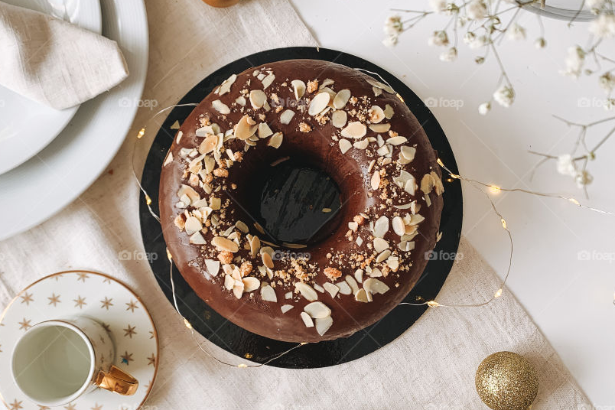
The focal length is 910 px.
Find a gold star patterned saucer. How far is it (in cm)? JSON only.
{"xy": [117, 325], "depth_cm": 64.1}
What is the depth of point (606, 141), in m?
0.642
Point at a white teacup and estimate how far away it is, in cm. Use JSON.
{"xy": [66, 361], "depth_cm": 63.4}
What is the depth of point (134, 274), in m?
0.652
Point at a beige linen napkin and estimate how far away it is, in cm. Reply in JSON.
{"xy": [21, 47], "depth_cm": 60.4}
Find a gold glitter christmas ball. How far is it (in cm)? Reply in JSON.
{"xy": [506, 382], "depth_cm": 60.3}
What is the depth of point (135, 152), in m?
0.648
